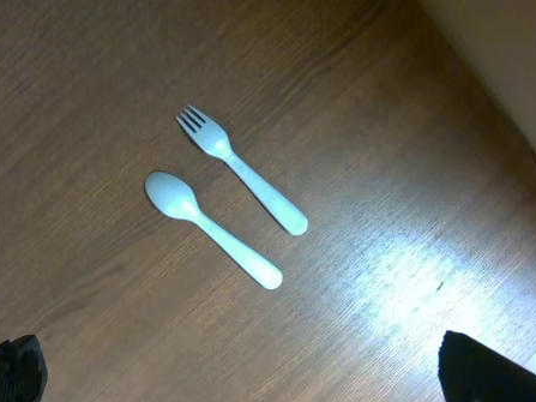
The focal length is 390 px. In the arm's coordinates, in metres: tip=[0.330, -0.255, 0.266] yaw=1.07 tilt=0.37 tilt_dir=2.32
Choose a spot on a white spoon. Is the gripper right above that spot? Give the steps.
White spoon: pixel (169, 192)
Spot straight below the gripper: (196, 230)
Gap right in the image ≈ -0.024 m
Gap up in the image ≈ 0.036 m
Image right, in the arm's axes = (cos(yaw), sin(yaw)) = (cos(1.07), sin(1.07)) = (0.480, 0.877)
Image up, in the arm's axes = (-sin(yaw), cos(yaw)) = (-0.877, 0.480)
Move = gap right × image right + gap up × image up = -0.024 × (0.480, 0.877) + 0.036 × (-0.877, 0.480) = (-0.043, -0.004) m
New position = tip + move = (0.330, -0.255) + (-0.043, -0.004) = (0.287, -0.259) m
Length of the move = √((-0.043)² + (-0.004)²) = 0.043 m
Lined up (within 0.02 m)? 0.043 ≥ 0.02, so no
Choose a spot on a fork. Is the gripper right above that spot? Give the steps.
Fork: pixel (202, 127)
Spot straight below the gripper: (196, 230)
Gap right in the image ≈ 0.005 m
Gap up in the image ≈ 0.094 m
Image right, in the arm's axes = (cos(yaw), sin(yaw)) = (cos(1.07), sin(1.07)) = (0.480, 0.877)
Image up, in the arm's axes = (-sin(yaw), cos(yaw)) = (-0.877, 0.480)
Move = gap right × image right + gap up × image up = 0.005 × (0.480, 0.877) + 0.094 × (-0.877, 0.480) = (-0.080, 0.050) m
New position = tip + move = (0.330, -0.255) + (-0.080, 0.050) = (0.250, -0.205) m
Length of the move = √((-0.080)² + 0.050²) = 0.094 m
Lined up (within 0.02 m)? 0.094 ≥ 0.02, so no
